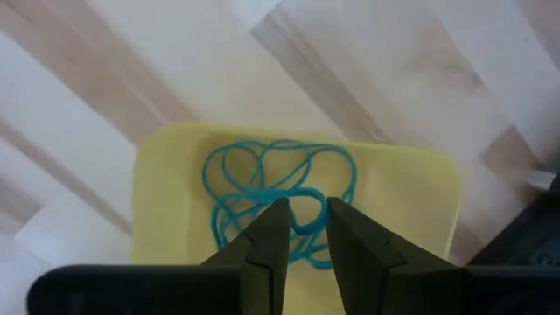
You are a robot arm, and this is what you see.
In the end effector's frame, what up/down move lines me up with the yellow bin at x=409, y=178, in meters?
down: 0.021
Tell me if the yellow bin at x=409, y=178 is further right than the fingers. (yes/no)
Yes
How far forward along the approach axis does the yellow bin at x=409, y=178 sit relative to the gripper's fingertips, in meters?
0.073
